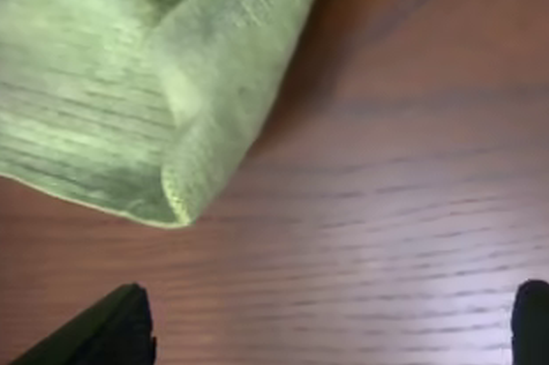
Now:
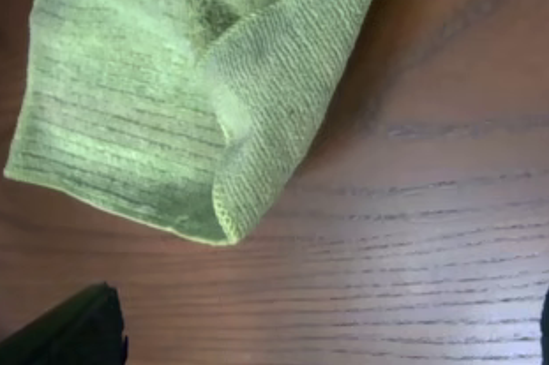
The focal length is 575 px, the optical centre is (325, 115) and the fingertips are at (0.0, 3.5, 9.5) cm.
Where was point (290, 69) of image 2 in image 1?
[240, 47]
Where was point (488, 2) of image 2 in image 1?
out of view
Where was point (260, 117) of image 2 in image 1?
[210, 97]
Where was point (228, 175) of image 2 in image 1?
[178, 156]
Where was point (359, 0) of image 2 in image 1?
out of view
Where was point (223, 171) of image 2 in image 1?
[173, 152]
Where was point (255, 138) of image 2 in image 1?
[204, 118]
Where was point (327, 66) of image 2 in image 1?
[277, 43]
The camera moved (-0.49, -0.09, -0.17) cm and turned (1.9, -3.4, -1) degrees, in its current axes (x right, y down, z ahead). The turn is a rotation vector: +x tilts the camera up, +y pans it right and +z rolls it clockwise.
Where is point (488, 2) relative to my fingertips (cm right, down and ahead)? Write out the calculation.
Same point in image 1: out of view, so can't triangulate
Estimated depth ≈ 21.5 cm
Right of the camera = (x - centre x) · depth / focal length = (488 - 325) · 21.5 / 575 = 6.1 cm
Down from the camera = (y - centre y) · depth / focal length = (2 - 115) · 21.5 / 575 = -4.2 cm
Offset = (right, down, depth) - fingertips = (6.1, -4.2, 21.5) - (0.0, 3.5, 9.5) = (6.1, -7.7, 12.0) cm
Would closing now pinch that exact spot? no
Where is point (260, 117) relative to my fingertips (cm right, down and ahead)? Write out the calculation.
Same point in image 1: (210, 97)
Lens distortion: small
Without the rotation = (210, 97) rotated by (-1.9, 3.4, 1) degrees = (245, 114)
Shift in x = 245 - 260 = -15 px
Pixels from centre = 245 - 325 = -80 px
Depth = (focal length · move right - pixels from centre · move ahead) / shift = (575 · (-0.49) - (-80) · (-0.17)) / (-15) = (-281.75 - 13.6) / (-15) = -295.35 / (-15) = 19.7 cm
Right of the camera = (x - centre x) · depth / focal length = (260 - 325) · 19.7 / 575 = -2.2 cm
Down from the camera = (y - centre y) · depth / focal length = (117 - 115) · 19.7 / 575 = 0.1 cm
Offset = (right, down, depth) - fingertips = (-2.2, 0.1, 19.7) - (0.0, 3.5, 9.5) = (-2.2, -3.4, 10.2) cm
Would closing now pinch that exact spot? no
